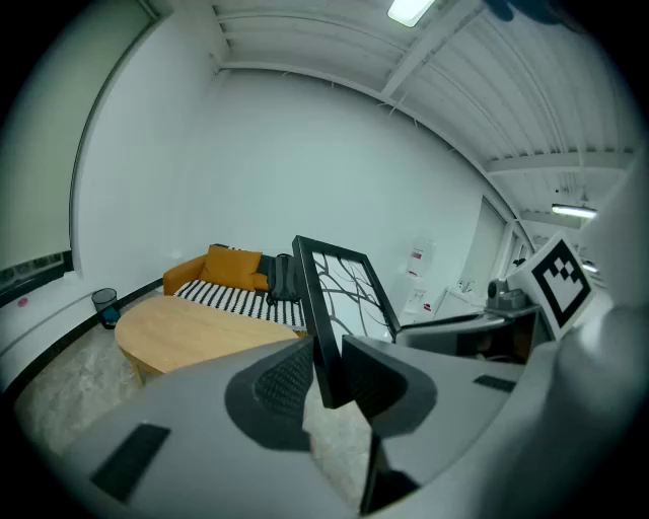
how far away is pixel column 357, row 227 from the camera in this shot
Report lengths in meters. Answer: about 1.6 m
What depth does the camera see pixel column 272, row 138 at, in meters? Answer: about 1.2 m
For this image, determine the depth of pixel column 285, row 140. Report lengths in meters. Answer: about 1.3 m
